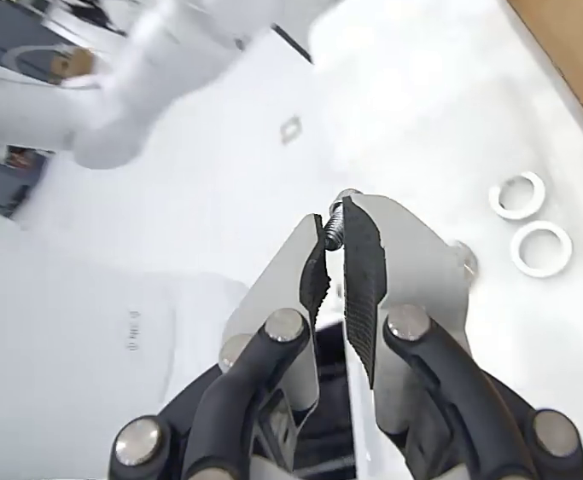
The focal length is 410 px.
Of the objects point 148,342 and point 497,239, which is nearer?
point 497,239

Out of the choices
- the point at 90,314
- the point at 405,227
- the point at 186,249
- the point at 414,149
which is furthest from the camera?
the point at 186,249

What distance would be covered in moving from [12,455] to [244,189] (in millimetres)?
1934

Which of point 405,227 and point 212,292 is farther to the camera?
point 212,292

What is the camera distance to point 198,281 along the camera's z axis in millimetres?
497

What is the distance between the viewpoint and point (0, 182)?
13.755ft

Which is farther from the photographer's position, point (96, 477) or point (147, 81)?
point (147, 81)

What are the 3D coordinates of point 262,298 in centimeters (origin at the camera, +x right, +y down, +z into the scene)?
(-0.8, 1.4, 10.0)

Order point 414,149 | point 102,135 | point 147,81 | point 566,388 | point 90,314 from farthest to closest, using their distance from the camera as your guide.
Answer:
point 102,135
point 147,81
point 414,149
point 90,314
point 566,388

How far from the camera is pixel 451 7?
0.51m

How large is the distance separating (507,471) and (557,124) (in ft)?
1.30

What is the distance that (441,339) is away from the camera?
0.08 meters

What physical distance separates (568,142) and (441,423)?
370 millimetres

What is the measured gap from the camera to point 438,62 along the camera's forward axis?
49.5 centimetres

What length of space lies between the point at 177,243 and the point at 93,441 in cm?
226.9

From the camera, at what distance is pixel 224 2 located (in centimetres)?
43.7

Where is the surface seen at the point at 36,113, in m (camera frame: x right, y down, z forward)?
(-0.306, -0.152, 0.539)

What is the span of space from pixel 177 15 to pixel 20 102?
0.22 meters

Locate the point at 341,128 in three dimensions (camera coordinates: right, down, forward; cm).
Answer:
(6.6, -16.7, 60.9)

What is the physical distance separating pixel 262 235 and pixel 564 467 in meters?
1.92

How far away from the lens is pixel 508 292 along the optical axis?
34.0 centimetres

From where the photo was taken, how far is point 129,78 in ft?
1.76

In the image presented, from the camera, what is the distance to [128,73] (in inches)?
20.98
